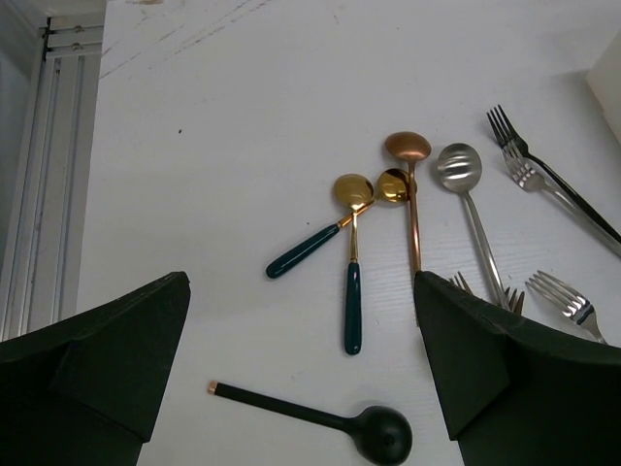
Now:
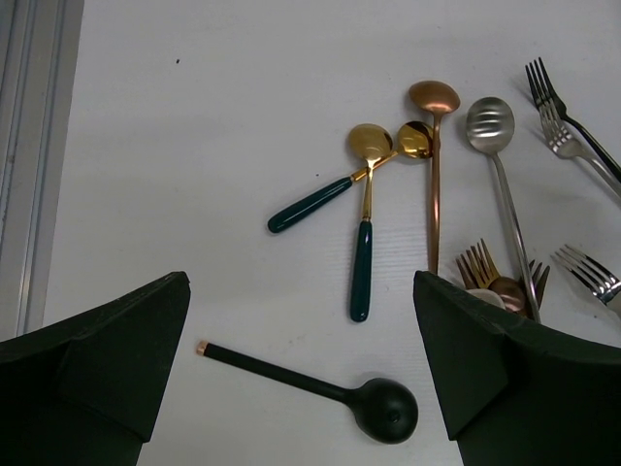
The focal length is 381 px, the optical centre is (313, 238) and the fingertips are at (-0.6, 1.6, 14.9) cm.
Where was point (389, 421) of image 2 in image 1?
[385, 445]
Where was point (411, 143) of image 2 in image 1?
[391, 188]
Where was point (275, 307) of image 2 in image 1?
[276, 345]
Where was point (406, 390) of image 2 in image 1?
[400, 416]
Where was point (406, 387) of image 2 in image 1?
[400, 413]
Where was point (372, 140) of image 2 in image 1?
[355, 188]
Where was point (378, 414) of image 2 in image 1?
[376, 439]
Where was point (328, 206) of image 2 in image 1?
[319, 251]
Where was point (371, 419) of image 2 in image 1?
[369, 445]
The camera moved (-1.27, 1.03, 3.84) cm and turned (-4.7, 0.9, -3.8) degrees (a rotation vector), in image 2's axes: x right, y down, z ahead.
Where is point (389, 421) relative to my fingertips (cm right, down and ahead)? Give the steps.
In image 1: (385, 445)
Lens distortion: small
With the camera's turn undone = (385, 445) rotated by (4.7, -0.9, 3.8) degrees = (364, 410)
Parallax in x = 364 − 389 = -25 px
Pixels from centre = 364 − 313 = 51 px
Depth = (focal length × move right − pixels from centre × move ahead) ÷ parallax = (381 × (-1.27) − 51 × 3.84) ÷ (-25) = (-483.87 − 195.84) ÷ (-25) = -679.71 ÷ (-25) = 27.2 cm
Right of the camera ≈ 5.5 cm
Down from the camera ≈ 13.2 cm
From the fingertips = (right, down, depth) − fingertips = (5.5, 13.2, 27.2) − (-0.6, 1.6, 14.9) = (6.1, 11.6, 12.3) cm
Would closing now pinch that exact spot? no
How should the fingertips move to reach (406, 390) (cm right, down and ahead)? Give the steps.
In image 1: (400, 416)
Lens distortion: small
With the camera's turn undone = (400, 416) rotated by (4.7, -0.9, 3.8) degrees = (380, 384)
Parallax in x = 380 − 406 = -26 px
Pixels from centre = 380 − 313 = 67 px
Depth = (focal length × move right − pixels from centre × move ahead) ÷ parallax = (381 × (-1.27) − 67 × 3.84) ÷ (-26) = (-483.87 − 257.28) ÷ (-26) = -741.15 ÷ (-26) = 28.5 cm
Right of the camera = (x − centre x) × depth ÷ focal length = (406 − 313) × 28.5 ÷ 381 = 7.0 cm
Down from the camera = (y − centre y) × depth ÷ focal length = (390 − 238) × 28.5 ÷ 381 = 11.4 cm
From the fingertips = (right, down, depth) − fingertips = (7.0, 11.4, 28.5) − (-0.6, 1.6, 14.9) = (7.6, 9.8, 13.6) cm
Would closing now pinch that exact spot? no
